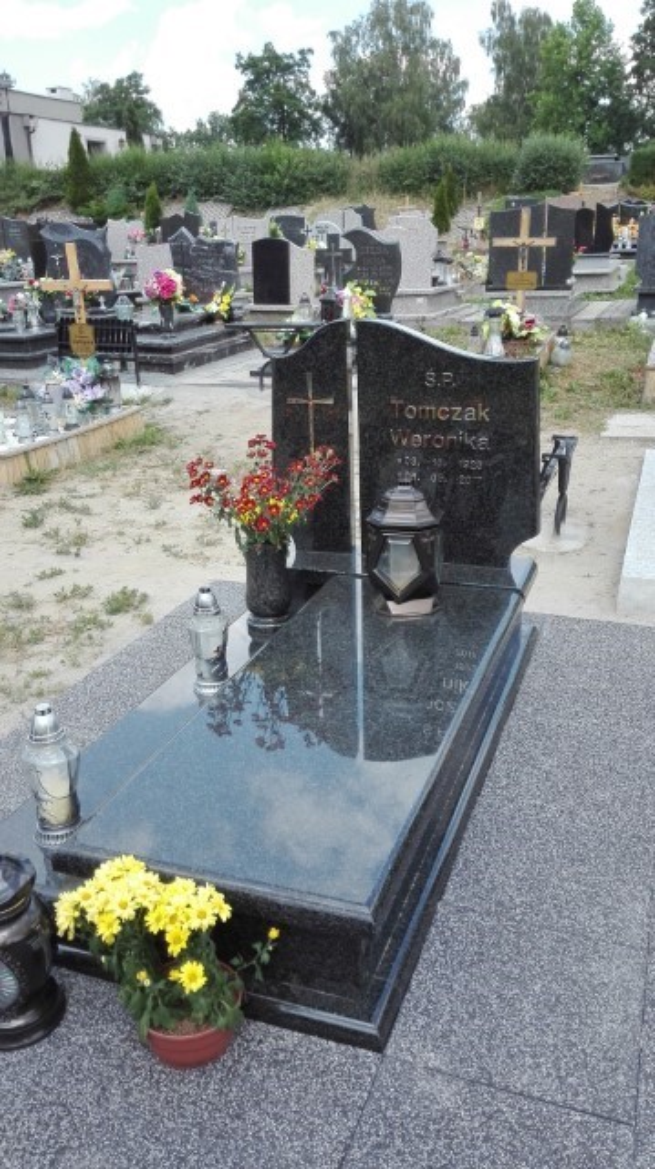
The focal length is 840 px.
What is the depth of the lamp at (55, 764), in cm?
176.4
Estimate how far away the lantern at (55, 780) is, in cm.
176.4
